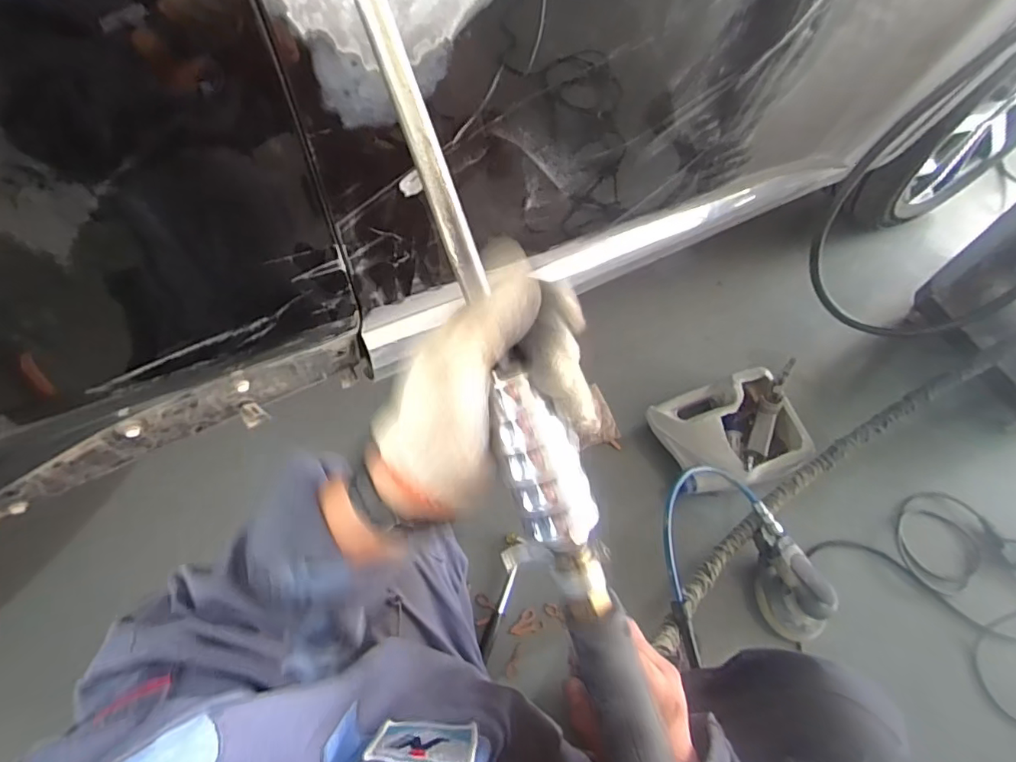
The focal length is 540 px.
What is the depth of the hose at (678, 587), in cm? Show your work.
Edge pixels: (775, 517), (686, 659)
Real size ≈ 29.3 cm
Size in pixels = √((775 − 686)² + (659 − 517)²) = 168 px
Depth = focal length × real size ÷ size in pixels = 540 × 29.3 ÷ 168 = 94.2 cm
